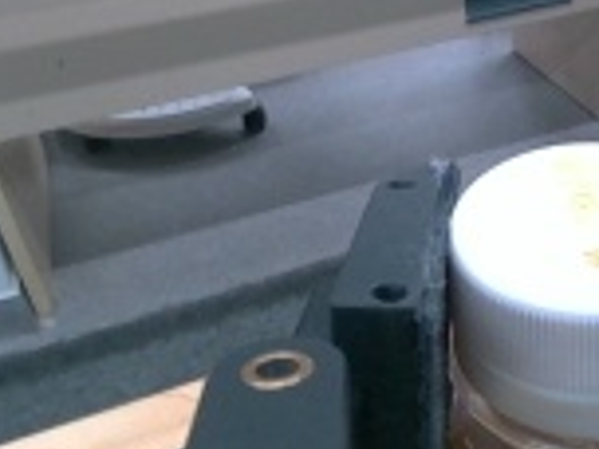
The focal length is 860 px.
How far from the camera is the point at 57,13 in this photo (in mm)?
1319

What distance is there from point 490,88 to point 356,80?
33.6cm

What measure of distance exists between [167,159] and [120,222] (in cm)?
23.0

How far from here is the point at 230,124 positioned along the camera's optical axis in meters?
2.026

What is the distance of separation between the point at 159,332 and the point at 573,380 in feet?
4.680

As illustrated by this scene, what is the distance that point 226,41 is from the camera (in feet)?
4.582

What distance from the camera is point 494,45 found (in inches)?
85.51

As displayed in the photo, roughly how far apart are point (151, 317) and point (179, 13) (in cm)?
49.7

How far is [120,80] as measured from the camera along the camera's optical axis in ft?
4.582

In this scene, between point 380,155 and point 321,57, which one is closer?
point 321,57

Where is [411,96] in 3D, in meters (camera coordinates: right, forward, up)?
(0.267, 2.005, 0.302)

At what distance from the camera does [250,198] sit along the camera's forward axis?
5.755 feet

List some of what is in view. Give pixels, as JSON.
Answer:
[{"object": "white cap", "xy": [593, 273]}]

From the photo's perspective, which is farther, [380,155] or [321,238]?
[380,155]

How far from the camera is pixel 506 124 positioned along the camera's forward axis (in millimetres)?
1833

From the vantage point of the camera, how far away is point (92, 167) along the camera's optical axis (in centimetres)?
195.7

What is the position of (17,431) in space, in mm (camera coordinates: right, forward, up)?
(-386, 1354, -293)
